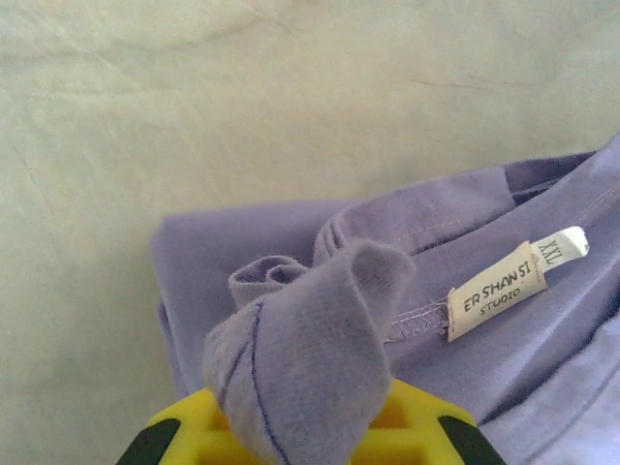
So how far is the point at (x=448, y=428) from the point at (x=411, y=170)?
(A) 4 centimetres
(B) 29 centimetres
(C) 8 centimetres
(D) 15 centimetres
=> D
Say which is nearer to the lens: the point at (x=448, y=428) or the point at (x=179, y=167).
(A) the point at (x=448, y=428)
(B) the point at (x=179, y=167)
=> A
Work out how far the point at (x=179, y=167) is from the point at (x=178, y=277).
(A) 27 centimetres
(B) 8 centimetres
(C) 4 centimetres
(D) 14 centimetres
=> C
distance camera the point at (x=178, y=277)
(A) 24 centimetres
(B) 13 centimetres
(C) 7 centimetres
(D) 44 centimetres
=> B
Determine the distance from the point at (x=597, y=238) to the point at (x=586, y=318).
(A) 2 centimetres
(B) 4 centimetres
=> B
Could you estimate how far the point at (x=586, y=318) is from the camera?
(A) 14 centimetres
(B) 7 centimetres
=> A
